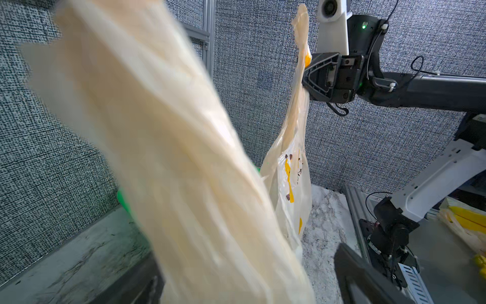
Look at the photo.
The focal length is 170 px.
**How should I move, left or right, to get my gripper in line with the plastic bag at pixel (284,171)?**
Right, no doubt.

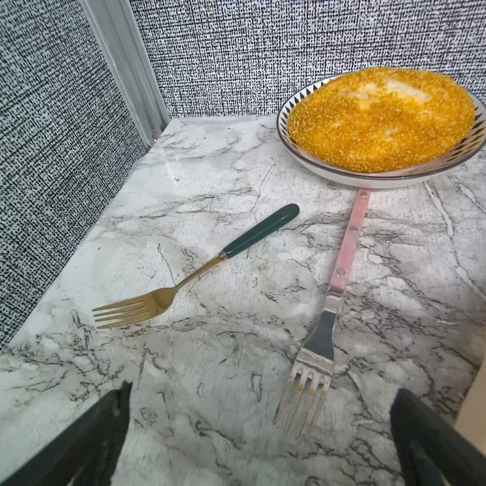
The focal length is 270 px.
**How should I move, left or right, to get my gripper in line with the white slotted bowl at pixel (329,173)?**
Right, no doubt.

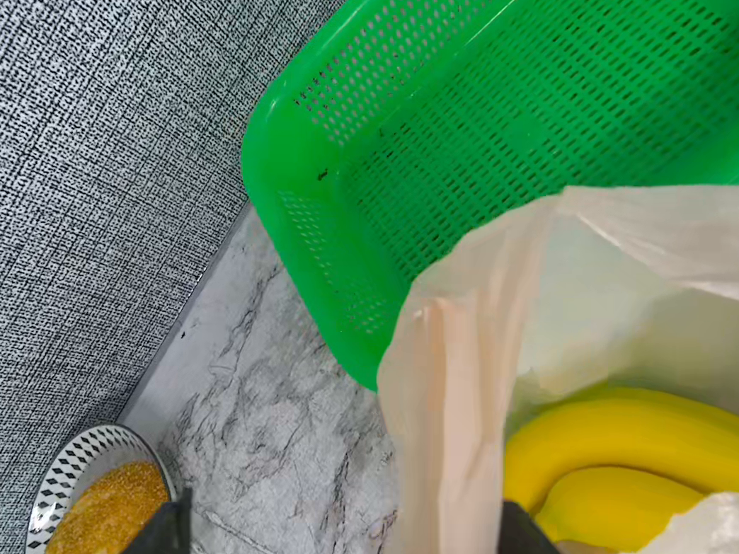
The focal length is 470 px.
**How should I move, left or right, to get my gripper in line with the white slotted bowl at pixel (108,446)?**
Left, no doubt.

